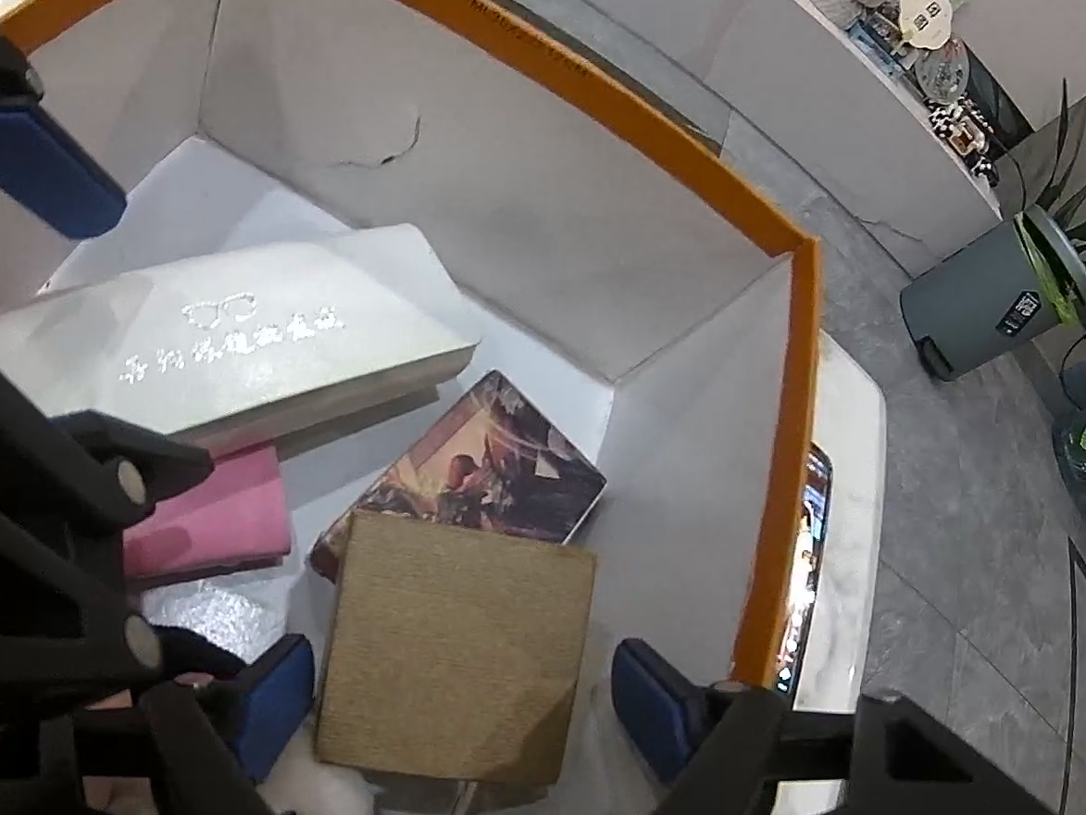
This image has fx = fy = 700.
Input: How far is the brown textured box at (458, 633) from me, looking through this camera, in mm?
Output: ~131 mm.
Input: Quick check: width of the brown textured box at (458, 633), in mm?
Output: ~49 mm.
